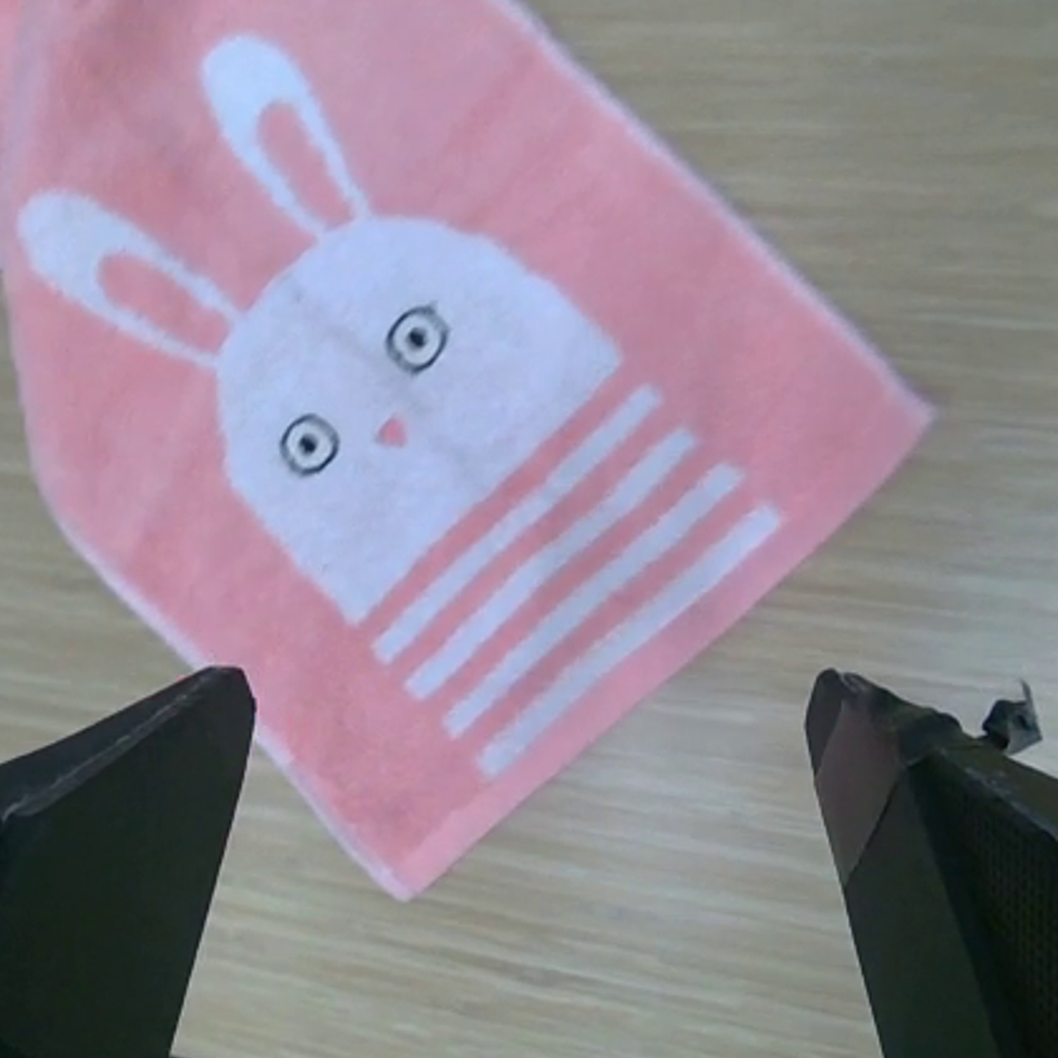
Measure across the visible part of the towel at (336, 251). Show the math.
True size: about 24.3 cm
Endpoints: (51, 510), (557, 52)
Size in pixels = sqrt((557 - 51)^2 + (510 - 52)^2) = 682 px
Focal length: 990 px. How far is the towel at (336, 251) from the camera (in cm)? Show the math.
Depth = focal length * true size / size in pixels = 990 * 24.3 / 682 = 35.3 cm
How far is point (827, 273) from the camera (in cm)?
30.3
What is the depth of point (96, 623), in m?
0.37
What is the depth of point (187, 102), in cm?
34.5
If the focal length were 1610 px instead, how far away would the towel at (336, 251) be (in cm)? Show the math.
Depth = focal length * true size / size in pixels = 1610 * 24.3 / 682 = 57.4 cm
